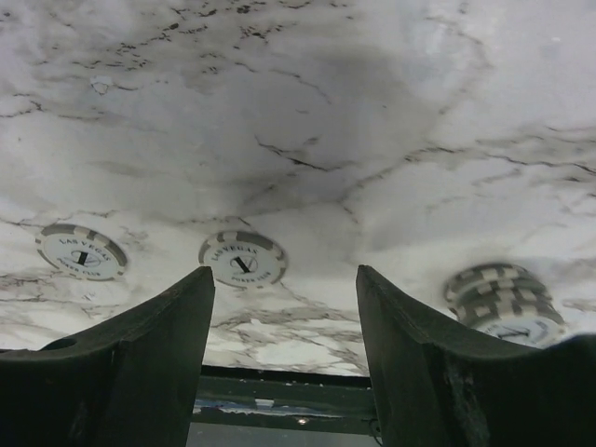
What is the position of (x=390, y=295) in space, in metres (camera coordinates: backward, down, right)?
(-0.106, 0.020, 0.026)

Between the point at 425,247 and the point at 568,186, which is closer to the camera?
the point at 568,186

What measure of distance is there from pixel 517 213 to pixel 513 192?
0.012 metres

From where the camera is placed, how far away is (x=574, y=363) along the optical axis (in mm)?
35

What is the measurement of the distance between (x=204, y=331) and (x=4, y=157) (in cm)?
9.7

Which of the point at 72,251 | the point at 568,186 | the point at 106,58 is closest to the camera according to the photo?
the point at 106,58

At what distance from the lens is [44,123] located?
0.394 ft

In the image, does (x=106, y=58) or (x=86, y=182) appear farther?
(x=86, y=182)

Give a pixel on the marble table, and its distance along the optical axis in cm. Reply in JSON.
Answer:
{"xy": [279, 112], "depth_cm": 11.2}

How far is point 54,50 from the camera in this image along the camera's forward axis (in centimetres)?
10.2

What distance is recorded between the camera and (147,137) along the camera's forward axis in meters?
0.122

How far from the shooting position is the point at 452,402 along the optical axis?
0.057m

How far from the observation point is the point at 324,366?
0.840ft

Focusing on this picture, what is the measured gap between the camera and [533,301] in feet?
0.495

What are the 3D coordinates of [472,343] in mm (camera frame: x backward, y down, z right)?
(-69, 23, 33)

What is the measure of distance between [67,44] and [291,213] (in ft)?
0.290

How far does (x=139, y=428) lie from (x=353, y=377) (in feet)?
0.729

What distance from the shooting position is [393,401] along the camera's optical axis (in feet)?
0.289
